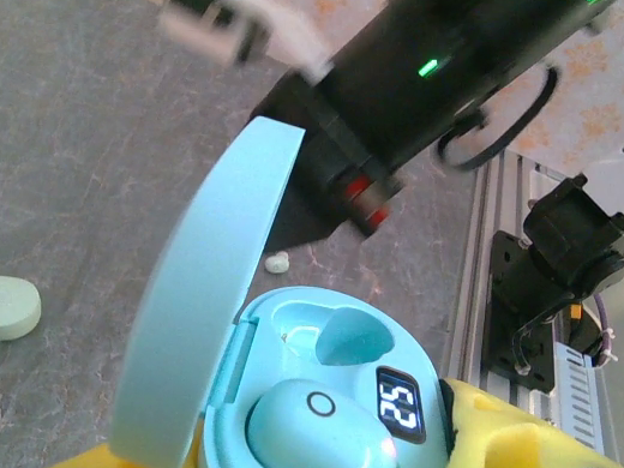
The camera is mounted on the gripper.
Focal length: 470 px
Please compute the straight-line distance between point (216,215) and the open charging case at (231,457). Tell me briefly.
approx 33 mm

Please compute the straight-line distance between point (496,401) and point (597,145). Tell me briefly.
approx 718 mm

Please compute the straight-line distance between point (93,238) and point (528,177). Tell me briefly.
approx 580 mm

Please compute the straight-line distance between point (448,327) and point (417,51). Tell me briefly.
approx 324 mm

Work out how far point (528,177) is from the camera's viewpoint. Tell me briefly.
Looks like 680 mm.

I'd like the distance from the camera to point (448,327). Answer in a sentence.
Its depth is about 444 mm.

